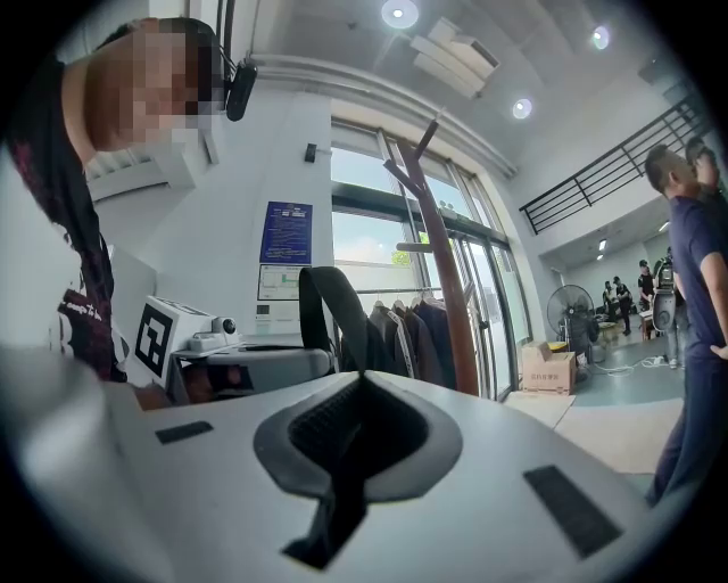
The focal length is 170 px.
Give me the depth of point (282, 162). Measure in metres. No need to be exact. Answer: 1.1 metres
So how much further back is point (470, 271) than point (284, 320), then, in metres? No need to be exact. Answer: 1.1 metres
Distance between point (457, 193) and point (226, 325) please
Measure in metres. No need to be exact. Answer: 3.8 metres
Is point (502, 346) or point (354, 228) the nearer one? Answer: Point (354, 228)
the depth at point (457, 193), in metres? No need to be exact. Answer: 2.8 metres
Is point (226, 325) more than 0.1 metres from where the picture was taken? Answer: Yes
